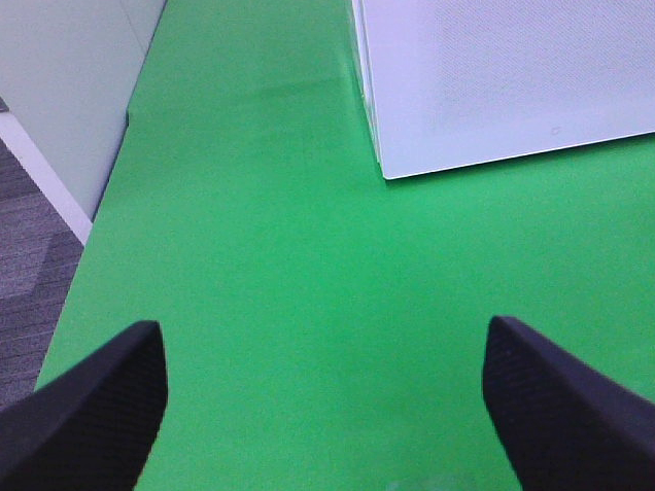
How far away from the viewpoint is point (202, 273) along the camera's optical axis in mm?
529

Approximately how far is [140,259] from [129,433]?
48.9cm

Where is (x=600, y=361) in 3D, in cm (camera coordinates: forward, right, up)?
(38.9, 20.5, -8.7)

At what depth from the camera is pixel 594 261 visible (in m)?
0.450

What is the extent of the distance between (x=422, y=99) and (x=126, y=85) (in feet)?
1.823

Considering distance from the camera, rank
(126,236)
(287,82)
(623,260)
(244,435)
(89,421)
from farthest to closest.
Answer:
1. (287,82)
2. (126,236)
3. (623,260)
4. (244,435)
5. (89,421)

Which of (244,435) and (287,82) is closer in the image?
(244,435)

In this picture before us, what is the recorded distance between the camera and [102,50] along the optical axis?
761 millimetres

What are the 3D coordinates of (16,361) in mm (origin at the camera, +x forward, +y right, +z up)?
(1556, -934, -349)

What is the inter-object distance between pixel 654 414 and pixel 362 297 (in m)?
0.389

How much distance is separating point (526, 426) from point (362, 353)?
330mm

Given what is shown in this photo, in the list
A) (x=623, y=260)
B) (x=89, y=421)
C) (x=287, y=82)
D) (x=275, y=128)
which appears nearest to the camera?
(x=89, y=421)

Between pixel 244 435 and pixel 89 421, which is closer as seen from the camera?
pixel 89 421

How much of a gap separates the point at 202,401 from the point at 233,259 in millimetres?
157

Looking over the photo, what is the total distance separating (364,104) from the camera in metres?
0.659

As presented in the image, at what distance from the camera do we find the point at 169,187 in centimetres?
64.3

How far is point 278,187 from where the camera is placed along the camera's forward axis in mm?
603

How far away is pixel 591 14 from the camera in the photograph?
1.443 ft

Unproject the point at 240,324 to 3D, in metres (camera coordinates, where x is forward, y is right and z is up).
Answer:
(0.474, -0.081, -0.073)

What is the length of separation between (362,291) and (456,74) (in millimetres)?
222

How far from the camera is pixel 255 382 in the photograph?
43.1cm

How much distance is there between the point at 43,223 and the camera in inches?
78.69
